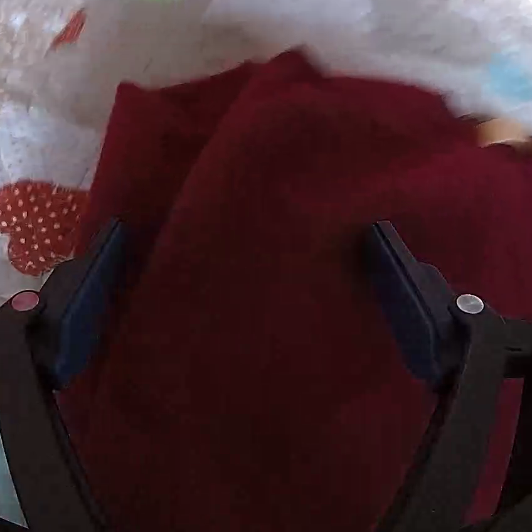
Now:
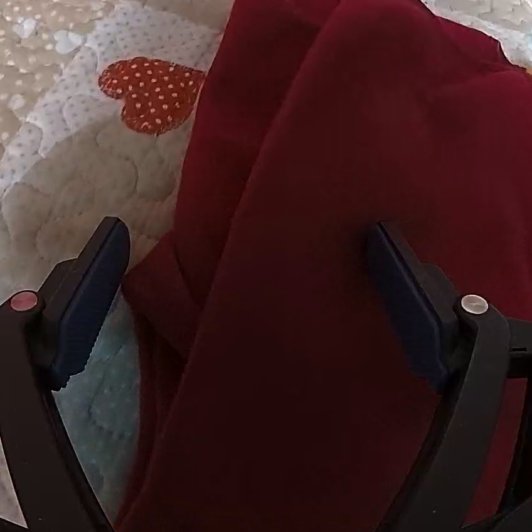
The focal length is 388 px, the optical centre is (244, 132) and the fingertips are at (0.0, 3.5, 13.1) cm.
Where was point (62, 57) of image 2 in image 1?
out of view
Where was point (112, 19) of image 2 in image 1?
out of view
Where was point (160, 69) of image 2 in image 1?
[43, 193]
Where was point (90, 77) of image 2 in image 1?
out of view
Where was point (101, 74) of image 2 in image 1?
out of view
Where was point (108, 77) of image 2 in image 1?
out of view
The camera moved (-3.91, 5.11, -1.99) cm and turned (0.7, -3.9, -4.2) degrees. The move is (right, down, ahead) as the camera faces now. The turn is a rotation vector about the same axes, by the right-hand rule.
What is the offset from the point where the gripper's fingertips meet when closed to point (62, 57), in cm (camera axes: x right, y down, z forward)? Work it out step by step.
Match in image 1: out of view, so can't triangulate
Depth by eye ≈ 16.7 cm
Right of the camera ≈ -8.6 cm
Down from the camera ≈ -3.6 cm
From the fingertips = (right, down, depth) - fingertips = (-8.6, -3.6, 16.7) - (0.0, 3.5, 13.1) = (-8.6, -7.1, 3.6) cm
Is that point where the fingertips would close? no
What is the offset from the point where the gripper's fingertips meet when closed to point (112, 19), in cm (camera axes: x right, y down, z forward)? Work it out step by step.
Match in image 1: out of view, so can't triangulate
Depth by eye ≈ 18.5 cm
Right of the camera ≈ -6.8 cm
Down from the camera ≈ -5.8 cm
From the fingertips = (right, down, depth) - fingertips = (-6.8, -5.8, 18.5) - (0.0, 3.5, 13.1) = (-6.8, -9.3, 5.4) cm
Is that point where the fingertips would close? no
